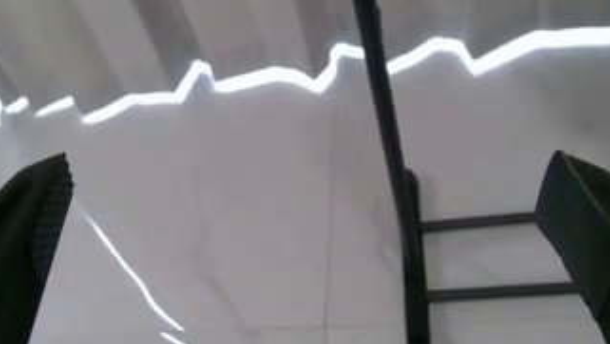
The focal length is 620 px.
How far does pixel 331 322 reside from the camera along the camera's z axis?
101.4 centimetres

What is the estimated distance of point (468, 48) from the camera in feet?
3.93

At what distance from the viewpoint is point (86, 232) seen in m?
1.24

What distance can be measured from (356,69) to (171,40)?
39.8 cm

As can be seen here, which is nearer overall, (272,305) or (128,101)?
(272,305)

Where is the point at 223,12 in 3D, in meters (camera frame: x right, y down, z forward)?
(-0.162, -0.308, 1.198)

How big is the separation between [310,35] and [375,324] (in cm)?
57.5

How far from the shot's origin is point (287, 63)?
1282mm

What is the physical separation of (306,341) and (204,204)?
0.36 meters

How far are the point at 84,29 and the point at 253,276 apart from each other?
62.3 centimetres

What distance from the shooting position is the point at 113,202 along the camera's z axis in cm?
127.1

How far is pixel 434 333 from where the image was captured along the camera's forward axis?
969 mm

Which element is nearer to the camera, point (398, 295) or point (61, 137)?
point (398, 295)

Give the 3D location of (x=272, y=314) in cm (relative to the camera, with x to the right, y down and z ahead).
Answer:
(-5.8, 24.5, 104.6)

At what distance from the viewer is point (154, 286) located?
112.9 centimetres

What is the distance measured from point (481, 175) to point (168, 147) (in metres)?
0.64

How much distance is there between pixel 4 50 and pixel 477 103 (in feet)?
3.32

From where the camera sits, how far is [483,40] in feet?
3.91

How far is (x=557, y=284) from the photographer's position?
3.196 feet

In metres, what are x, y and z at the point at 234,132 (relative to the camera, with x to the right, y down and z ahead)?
(-0.153, -0.082, 1.308)

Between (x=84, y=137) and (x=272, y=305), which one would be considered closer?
(x=272, y=305)
